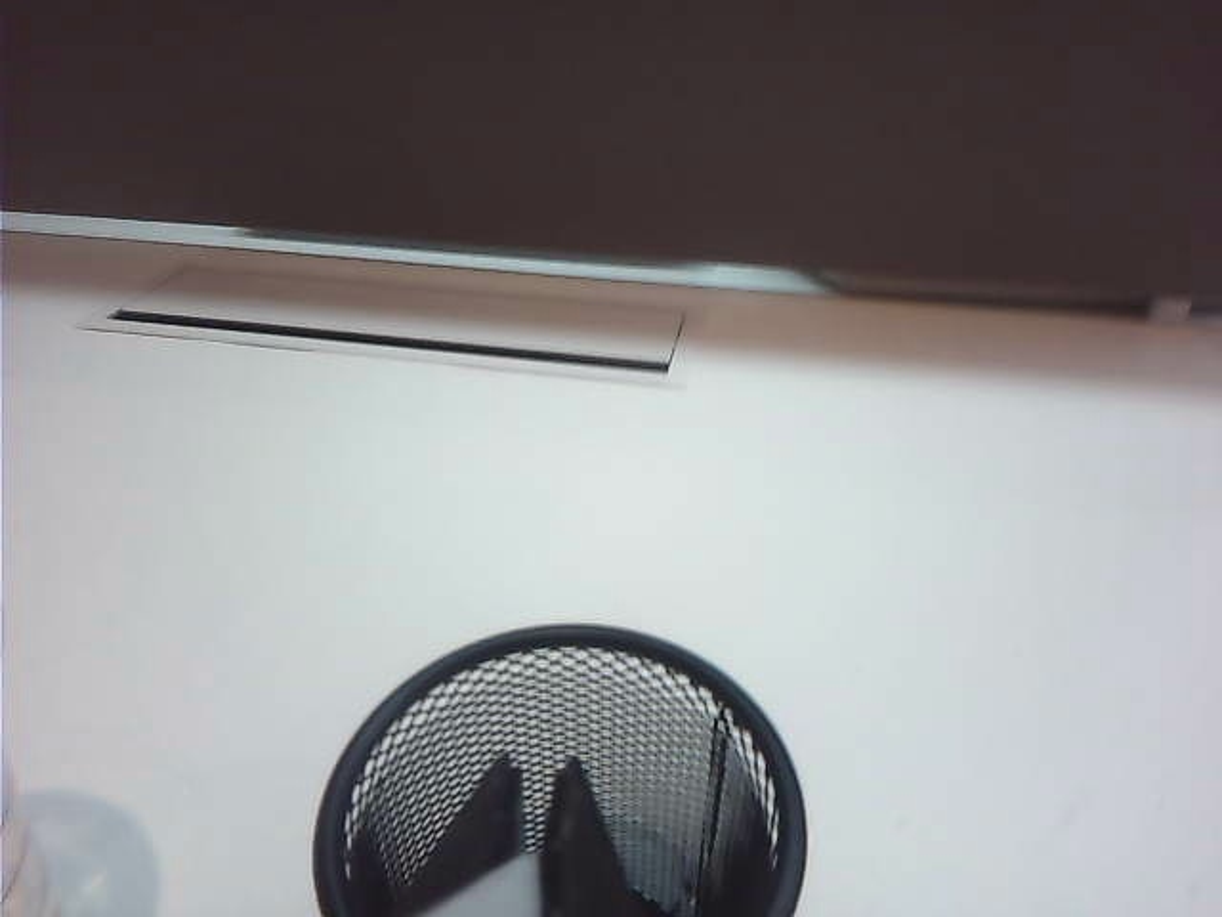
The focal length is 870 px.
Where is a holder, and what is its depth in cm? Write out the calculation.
Position in the image: (755, 767)
Edge pixels: (335, 771), (793, 771)
Size in pixels = 793 - 335 = 458 px
Physical size: about 8.2 cm
Depth = focal length * physical size / size in pixels = 870 * 8.2 / 458 = 15.6 cm
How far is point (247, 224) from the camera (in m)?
0.687
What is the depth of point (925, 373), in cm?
48.9
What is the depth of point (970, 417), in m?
0.448
